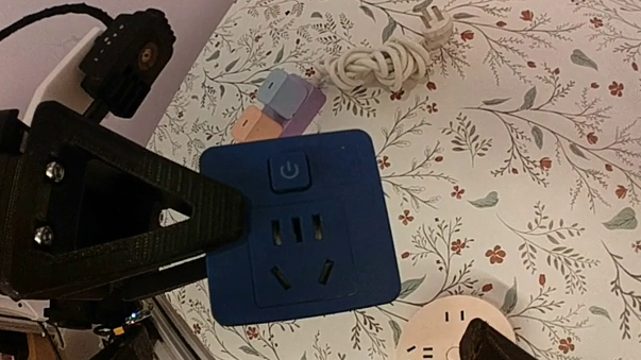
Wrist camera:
Which sits closer to the frame's left border: the white plug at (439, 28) or the power button at (290, 174)?
A. the power button B. the white plug
A
To hold on to the white plug with a single half-width crop, which side should I cut away, left or right?
A. left B. right
A
After exchanging the positions of the power button at (290, 174) and the white plug, would the camera see the white plug as the more distant of the two?
A. no B. yes
A
